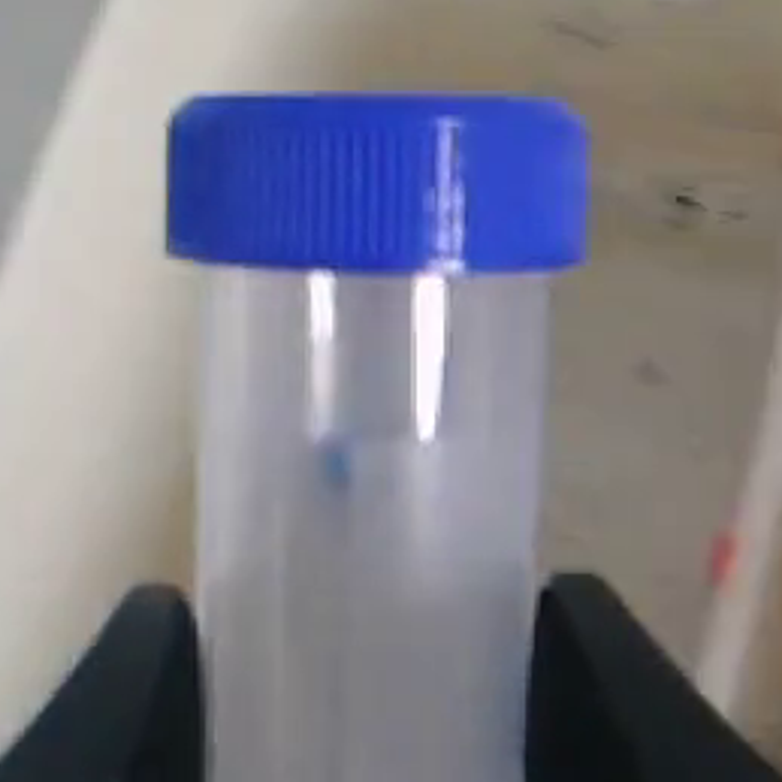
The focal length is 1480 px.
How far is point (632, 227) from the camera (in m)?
0.416
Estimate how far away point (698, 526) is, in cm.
37.6
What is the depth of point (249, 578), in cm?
10.3
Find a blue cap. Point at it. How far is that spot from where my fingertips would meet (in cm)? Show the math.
Where the fingertips would meet: pixel (351, 685), depth: about 12.0 cm
Blue cap: pixel (372, 185), depth: about 9.6 cm
Forward = object depth - fingertip depth = 9.6 - 12.0 = -2.4 cm
Right of the fingertips: about 0.1 cm
Down from the fingertips: about -3.9 cm
Distance = sqrt(forward^2 + right^2 + down^2) = sqrt((-2.4)^2 + 0.1^2 + (-3.9)^2) = 4.6 cm
